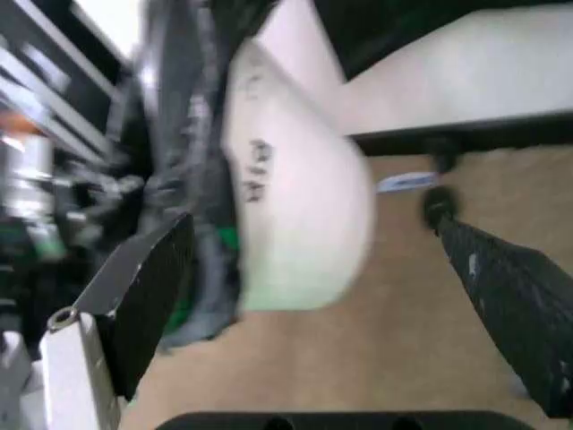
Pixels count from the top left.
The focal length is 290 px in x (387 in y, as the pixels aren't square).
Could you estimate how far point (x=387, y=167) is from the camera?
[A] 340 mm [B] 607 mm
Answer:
B
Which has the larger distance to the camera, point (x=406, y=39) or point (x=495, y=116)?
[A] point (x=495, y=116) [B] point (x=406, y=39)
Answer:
A
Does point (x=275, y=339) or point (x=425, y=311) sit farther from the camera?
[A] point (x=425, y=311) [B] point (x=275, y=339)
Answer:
B
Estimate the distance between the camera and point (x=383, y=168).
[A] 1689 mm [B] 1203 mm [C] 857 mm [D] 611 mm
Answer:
D
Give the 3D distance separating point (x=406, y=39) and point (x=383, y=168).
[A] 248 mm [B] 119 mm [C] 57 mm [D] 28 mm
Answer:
A
